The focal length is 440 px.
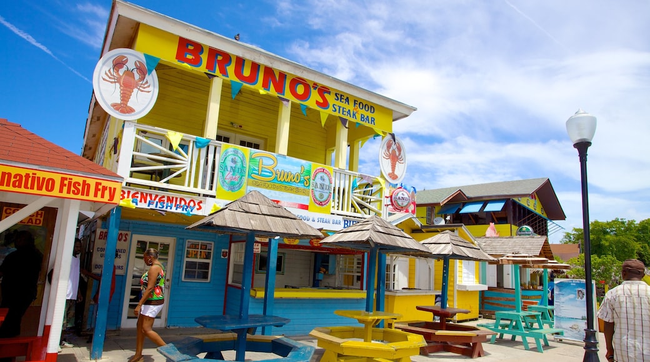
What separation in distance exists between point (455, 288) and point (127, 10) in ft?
40.5

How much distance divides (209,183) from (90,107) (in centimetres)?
620

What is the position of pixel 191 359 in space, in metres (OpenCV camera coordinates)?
(-1.45, 1.95, 4.77)

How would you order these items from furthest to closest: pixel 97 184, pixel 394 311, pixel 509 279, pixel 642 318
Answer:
pixel 509 279 > pixel 394 311 > pixel 97 184 > pixel 642 318

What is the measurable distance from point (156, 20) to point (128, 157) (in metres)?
2.60

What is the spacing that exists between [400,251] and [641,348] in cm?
409

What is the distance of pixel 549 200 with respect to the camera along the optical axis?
1254 inches

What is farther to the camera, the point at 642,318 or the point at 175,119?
the point at 175,119

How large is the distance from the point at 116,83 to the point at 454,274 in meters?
11.7

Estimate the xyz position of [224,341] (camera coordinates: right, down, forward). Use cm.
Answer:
(-136, 217, 592)

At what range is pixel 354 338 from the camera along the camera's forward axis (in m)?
7.75

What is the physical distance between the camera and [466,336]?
28.0 feet

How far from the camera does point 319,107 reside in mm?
10258

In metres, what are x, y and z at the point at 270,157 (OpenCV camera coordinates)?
(-1.12, -0.48, 8.98)

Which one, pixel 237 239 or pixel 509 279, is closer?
pixel 237 239

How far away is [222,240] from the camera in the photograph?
11.0 meters

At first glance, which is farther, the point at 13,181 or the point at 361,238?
the point at 361,238

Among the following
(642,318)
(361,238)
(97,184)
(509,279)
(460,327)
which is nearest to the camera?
(642,318)

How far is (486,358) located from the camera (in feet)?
28.5

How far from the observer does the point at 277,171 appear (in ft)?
29.7

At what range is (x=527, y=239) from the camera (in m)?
15.9

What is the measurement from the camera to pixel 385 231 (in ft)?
23.5

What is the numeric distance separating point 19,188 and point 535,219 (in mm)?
31313
